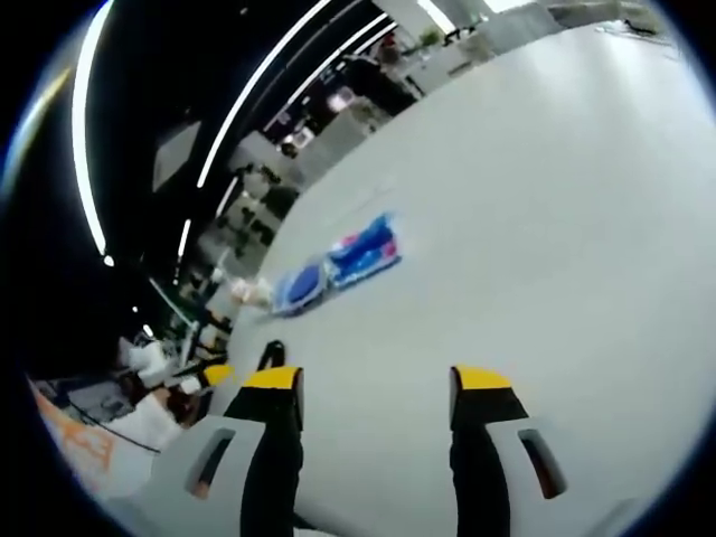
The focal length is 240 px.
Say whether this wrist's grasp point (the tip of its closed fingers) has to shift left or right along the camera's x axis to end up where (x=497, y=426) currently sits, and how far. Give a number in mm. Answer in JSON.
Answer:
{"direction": "right", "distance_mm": 29}

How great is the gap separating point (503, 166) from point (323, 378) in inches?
14.38

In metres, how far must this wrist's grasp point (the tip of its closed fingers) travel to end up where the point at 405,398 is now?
0.092

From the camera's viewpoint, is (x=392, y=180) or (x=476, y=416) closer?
(x=476, y=416)

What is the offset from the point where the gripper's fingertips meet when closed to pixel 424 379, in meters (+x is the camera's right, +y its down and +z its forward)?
(0.037, 0.048, 0.058)

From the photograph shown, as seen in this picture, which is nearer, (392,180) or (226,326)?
(392,180)

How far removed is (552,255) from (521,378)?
105mm

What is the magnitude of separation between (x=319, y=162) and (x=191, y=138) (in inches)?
119.70

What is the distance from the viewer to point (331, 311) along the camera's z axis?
1.164 feet

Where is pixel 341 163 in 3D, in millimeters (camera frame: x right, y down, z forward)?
(-121, -424, 960)

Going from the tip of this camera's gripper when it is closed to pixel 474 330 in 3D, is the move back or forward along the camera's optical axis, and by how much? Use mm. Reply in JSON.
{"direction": "forward", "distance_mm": 53}

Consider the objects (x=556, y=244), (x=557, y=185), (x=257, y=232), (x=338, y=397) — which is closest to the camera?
(x=556, y=244)

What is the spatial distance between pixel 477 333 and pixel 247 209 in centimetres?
501.9

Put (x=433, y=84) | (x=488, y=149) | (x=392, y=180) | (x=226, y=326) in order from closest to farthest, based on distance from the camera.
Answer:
1. (x=488, y=149)
2. (x=392, y=180)
3. (x=226, y=326)
4. (x=433, y=84)

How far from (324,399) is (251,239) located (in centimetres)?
509.3

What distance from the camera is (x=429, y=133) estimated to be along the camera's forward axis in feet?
1.608

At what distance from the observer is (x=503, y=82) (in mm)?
384

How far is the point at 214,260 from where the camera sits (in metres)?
4.523

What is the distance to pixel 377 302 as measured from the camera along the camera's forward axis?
0.293 m

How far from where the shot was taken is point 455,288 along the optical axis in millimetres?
220

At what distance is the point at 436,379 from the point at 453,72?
355.4cm

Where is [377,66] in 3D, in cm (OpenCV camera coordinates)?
(8.3, -205.8, 186.6)

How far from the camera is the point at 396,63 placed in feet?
8.129

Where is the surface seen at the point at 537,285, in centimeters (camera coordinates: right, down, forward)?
(13.7, 1.9, 15.7)

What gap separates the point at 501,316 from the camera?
16.9cm

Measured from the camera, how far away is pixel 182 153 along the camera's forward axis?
2.461 meters

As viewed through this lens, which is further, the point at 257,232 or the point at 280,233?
the point at 257,232
